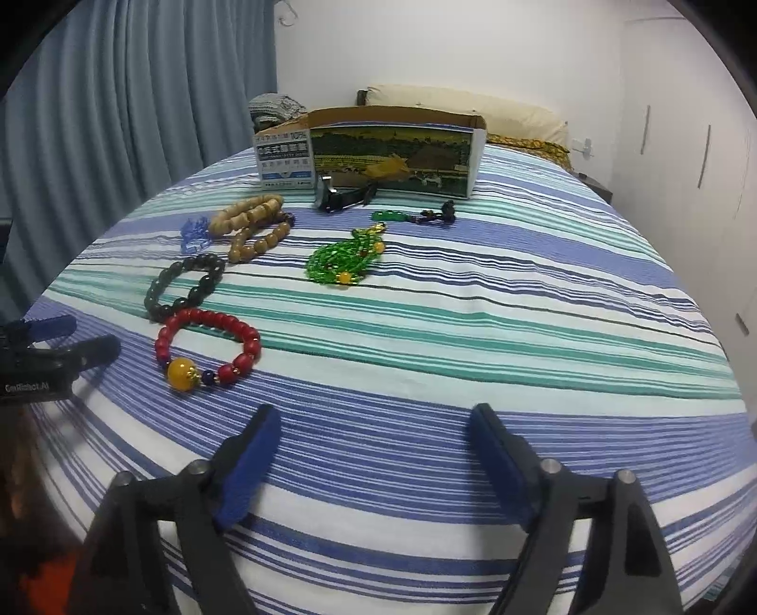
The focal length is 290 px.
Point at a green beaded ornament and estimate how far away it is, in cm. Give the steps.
Position in the image: (343, 261)
Edge pixels: (310, 279), (382, 242)
Size in the image = sqrt((382 - 310)**2 + (279 - 242)**2) = 81 px
Real size ~ 5.4 cm
Distance = focal length * real size / size in the image = 290 * 5.4 / 81 = 19.3 cm
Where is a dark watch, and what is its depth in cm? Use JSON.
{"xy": [330, 199], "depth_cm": 26.0}
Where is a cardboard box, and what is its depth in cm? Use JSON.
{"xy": [406, 148], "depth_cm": 26.8}
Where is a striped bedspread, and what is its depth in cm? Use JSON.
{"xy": [540, 308], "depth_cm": 16.4}
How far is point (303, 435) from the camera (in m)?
0.111
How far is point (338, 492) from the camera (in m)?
0.094
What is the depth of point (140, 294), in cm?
18.9
